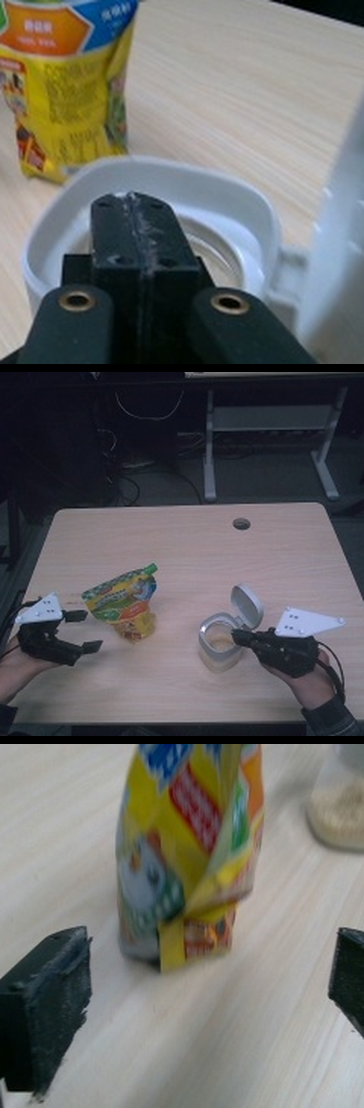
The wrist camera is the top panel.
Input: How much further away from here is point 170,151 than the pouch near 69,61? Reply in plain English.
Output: Close to 104 mm.
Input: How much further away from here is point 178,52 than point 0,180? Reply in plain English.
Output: Close to 193 mm.
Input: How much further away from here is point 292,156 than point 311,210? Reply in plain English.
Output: Close to 49 mm.
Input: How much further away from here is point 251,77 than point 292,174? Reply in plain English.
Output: Close to 121 mm.
